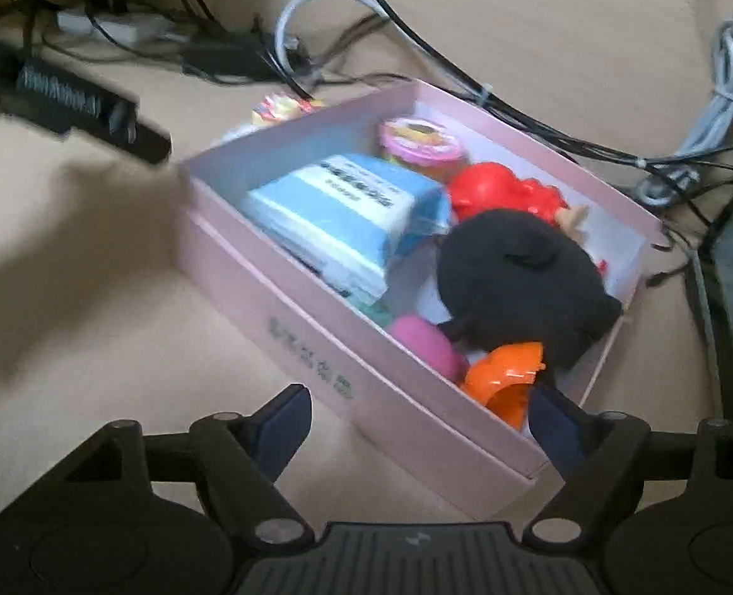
**Question:** Range to the spot at pixel (505,302)?
[a] 427mm
[b] 201mm
**Answer:** [b]

**Question:** Do you think the spot at pixel (729,299) or the spot at pixel (113,29) is closer to the camera?
[a] the spot at pixel (113,29)
[b] the spot at pixel (729,299)
**Answer:** [b]

**Question:** Tell me which of the spot at pixel (334,42) and the spot at pixel (467,195) sits nearer to the lens.
[a] the spot at pixel (334,42)
[b] the spot at pixel (467,195)
**Answer:** [b]

**Question:** Could you estimate how far the spot at pixel (263,11) is from the camera?
[a] 249mm
[b] 416mm
**Answer:** [b]

**Question:** Estimate depth: the spot at pixel (253,72).
[a] 938mm
[b] 391mm
[c] 252mm
[d] 606mm
**Answer:** [b]

**Question:** What's the distance between the spot at pixel (505,302) and the spot at pixel (729,299)?
[a] 286mm
[b] 113mm
[c] 71mm
[d] 180mm
**Answer:** [d]

**Question:** From the spot at pixel (253,72), how far is the spot at pixel (334,42)?
[a] 145mm
[b] 86mm
[c] 51mm
**Answer:** [b]

